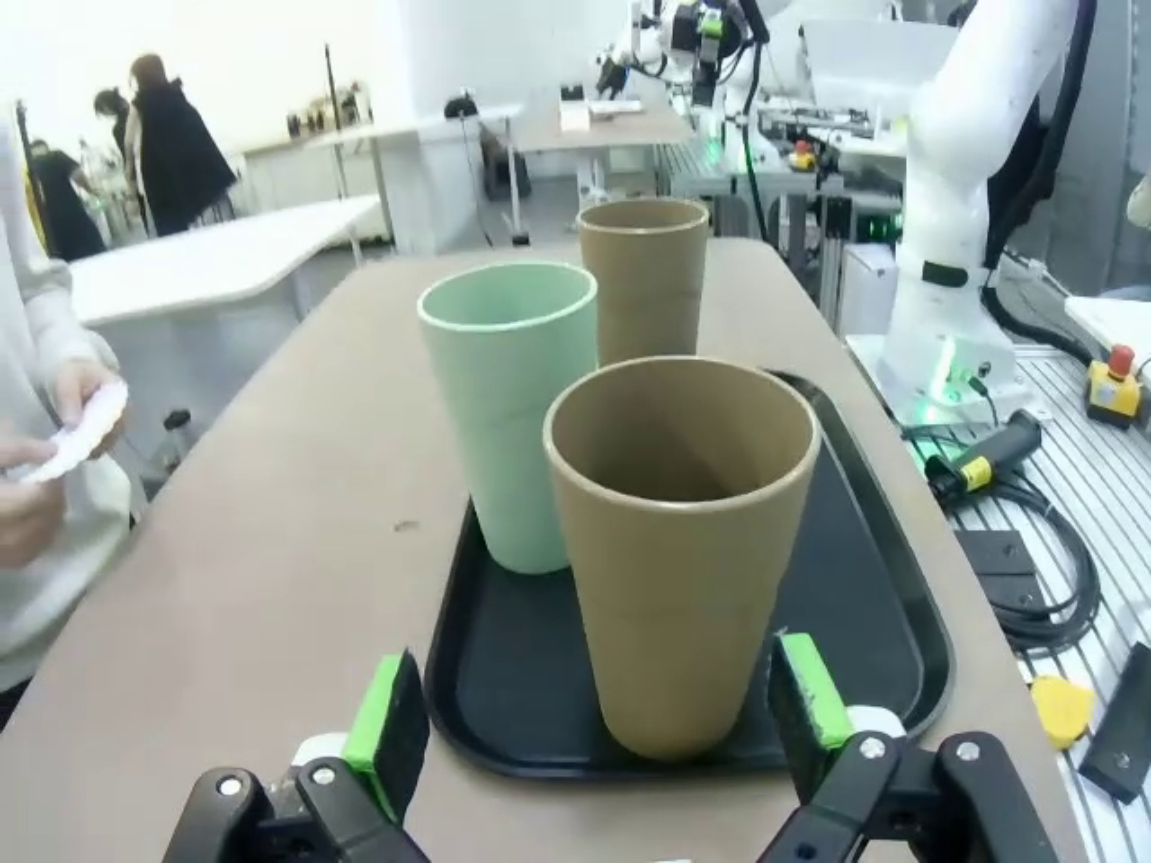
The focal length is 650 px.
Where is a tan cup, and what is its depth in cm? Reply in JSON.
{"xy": [680, 457], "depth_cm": 25.4}
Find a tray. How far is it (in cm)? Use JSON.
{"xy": [509, 687], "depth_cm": 30.5}
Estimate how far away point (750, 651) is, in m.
0.224
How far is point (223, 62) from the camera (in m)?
4.248
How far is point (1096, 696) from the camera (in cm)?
37.4
